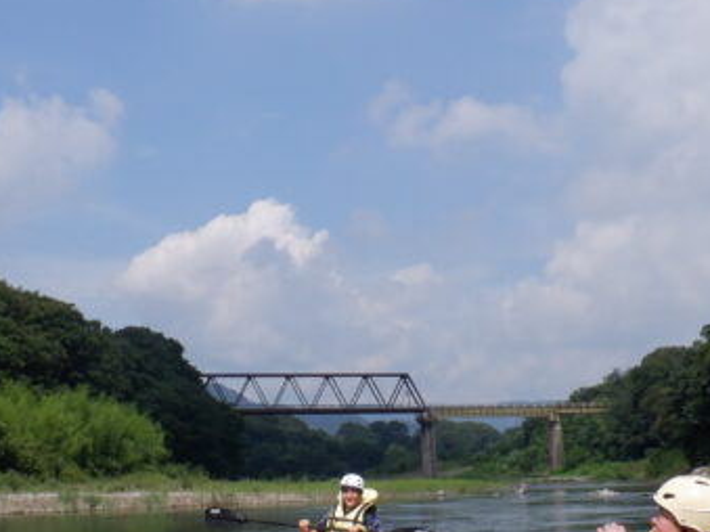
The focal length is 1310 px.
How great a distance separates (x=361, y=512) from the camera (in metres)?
17.0

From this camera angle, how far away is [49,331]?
75002 mm

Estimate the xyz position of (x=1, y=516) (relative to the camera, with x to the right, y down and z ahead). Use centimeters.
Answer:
(-1107, 784, 4008)

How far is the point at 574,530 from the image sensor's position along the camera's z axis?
27.1m

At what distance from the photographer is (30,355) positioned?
70851mm

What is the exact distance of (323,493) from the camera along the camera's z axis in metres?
60.5

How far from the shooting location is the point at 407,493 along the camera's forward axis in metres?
64.4

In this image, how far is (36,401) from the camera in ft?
211

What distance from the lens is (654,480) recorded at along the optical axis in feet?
255

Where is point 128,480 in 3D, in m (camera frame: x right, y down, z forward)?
(-10.20, 9.68, 58.14)

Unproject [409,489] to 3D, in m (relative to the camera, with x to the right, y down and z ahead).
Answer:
(2.80, 11.68, 68.52)

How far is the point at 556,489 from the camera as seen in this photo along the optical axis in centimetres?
6932
